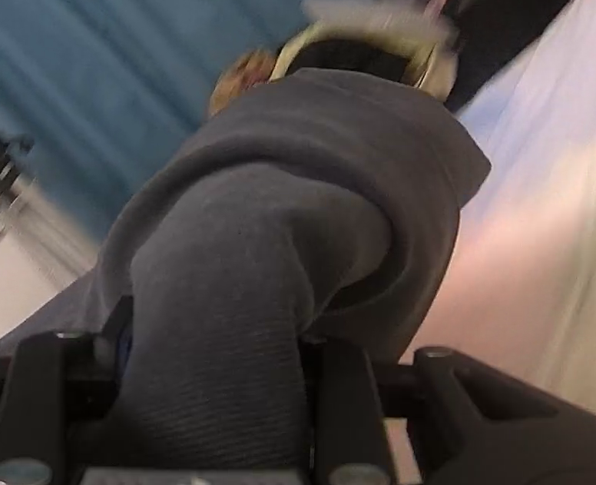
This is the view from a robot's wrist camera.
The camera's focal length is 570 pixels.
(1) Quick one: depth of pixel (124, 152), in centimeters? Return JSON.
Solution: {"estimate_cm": 158.9}
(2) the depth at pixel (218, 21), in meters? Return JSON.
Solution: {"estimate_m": 1.487}
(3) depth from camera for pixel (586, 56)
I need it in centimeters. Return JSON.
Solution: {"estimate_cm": 53.0}
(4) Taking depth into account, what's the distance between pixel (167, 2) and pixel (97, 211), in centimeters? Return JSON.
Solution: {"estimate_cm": 62.0}
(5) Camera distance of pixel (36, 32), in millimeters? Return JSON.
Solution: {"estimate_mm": 1394}
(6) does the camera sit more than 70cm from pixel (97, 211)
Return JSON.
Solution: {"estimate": true}
